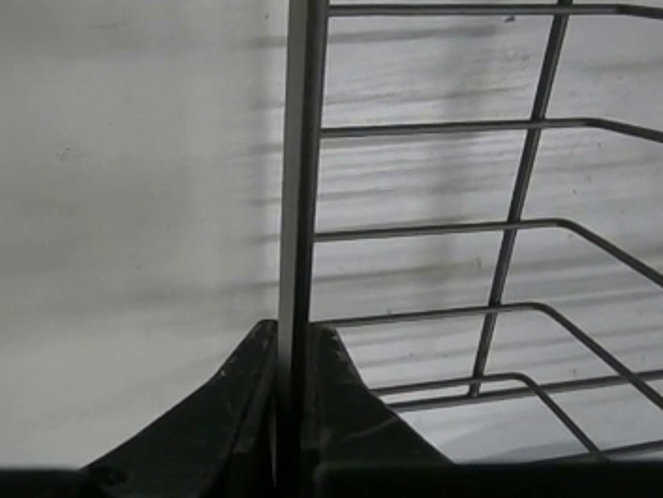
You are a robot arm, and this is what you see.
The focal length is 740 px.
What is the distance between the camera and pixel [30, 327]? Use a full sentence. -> The distance from the camera to pixel [30, 327] is 21.6 centimetres.
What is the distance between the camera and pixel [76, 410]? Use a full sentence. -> The distance from the camera to pixel [76, 410] is 23.9 centimetres.
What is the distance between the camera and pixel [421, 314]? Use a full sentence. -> The distance from the camera to pixel [421, 314] is 25.0 centimetres.
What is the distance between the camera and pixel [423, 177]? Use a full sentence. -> The distance from the camera to pixel [423, 177] is 21.8 centimetres.
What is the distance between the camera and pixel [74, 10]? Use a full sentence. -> The distance from the camera to pixel [74, 10] is 16.8 centimetres.
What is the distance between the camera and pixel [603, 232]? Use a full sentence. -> The distance from the camera to pixel [603, 232] is 24.9 centimetres.
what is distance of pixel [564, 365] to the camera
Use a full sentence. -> The distance between the lens and pixel [564, 365] is 28.6 centimetres.
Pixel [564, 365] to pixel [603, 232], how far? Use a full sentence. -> The segment joining pixel [564, 365] and pixel [603, 232] has a length of 6.3 centimetres.
